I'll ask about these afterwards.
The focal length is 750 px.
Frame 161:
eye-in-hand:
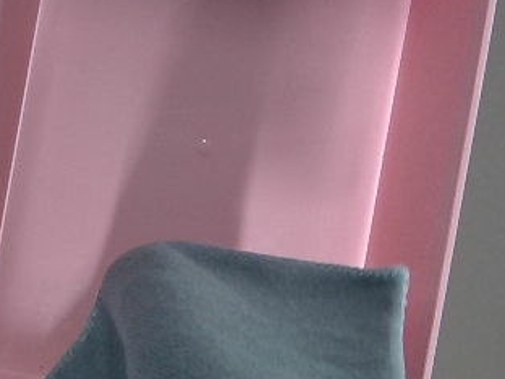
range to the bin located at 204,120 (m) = 0.453
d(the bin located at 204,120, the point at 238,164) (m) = 0.034
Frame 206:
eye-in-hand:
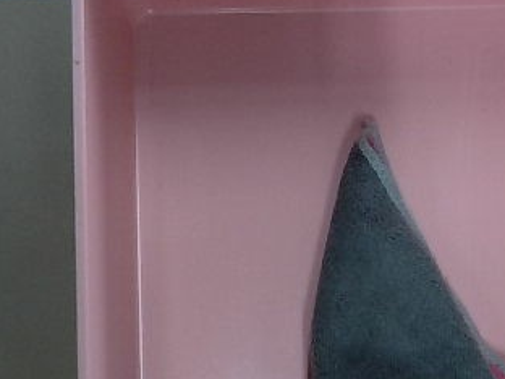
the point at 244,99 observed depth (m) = 0.364
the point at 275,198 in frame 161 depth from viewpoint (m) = 0.460
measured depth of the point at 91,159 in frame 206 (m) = 0.267
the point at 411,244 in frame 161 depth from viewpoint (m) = 0.410
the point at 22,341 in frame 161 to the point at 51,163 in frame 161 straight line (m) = 0.108
